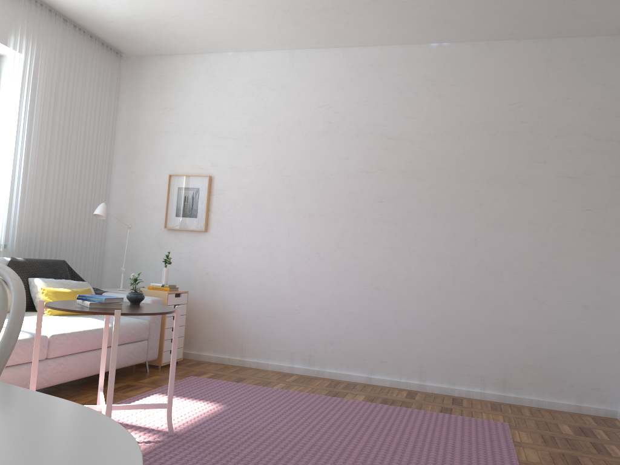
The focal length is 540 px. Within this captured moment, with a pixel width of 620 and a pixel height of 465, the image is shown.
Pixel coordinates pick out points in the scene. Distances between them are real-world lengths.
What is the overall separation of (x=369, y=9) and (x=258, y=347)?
2.96m

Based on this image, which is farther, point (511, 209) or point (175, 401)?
point (511, 209)

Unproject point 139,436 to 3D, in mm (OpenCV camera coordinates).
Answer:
(-877, 1003, 2762)

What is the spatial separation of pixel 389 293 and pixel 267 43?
2.47 m

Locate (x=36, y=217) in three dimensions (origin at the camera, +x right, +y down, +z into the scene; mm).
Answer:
(-2241, -198, 4391)

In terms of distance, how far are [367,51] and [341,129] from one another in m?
0.72

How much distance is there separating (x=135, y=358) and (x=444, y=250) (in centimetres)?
257

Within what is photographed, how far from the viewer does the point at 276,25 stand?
4.43m

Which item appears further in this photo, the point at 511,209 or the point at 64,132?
the point at 64,132

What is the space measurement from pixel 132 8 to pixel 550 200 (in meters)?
3.67

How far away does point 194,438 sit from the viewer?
2.81 metres

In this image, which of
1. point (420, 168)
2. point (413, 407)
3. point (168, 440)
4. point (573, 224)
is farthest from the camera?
point (420, 168)

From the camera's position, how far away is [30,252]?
14.4ft

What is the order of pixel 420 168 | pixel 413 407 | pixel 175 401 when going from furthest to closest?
1. pixel 420 168
2. pixel 413 407
3. pixel 175 401

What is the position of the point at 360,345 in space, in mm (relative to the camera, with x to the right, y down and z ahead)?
(430, 880, 4564)

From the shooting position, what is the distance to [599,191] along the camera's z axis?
4.12m

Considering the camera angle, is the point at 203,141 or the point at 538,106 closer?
the point at 538,106

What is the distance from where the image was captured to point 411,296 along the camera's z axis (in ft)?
14.7

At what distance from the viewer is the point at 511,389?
13.8 feet

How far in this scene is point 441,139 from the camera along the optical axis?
4480mm

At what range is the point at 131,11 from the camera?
438cm

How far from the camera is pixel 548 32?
4197mm

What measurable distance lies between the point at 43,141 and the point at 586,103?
436 centimetres
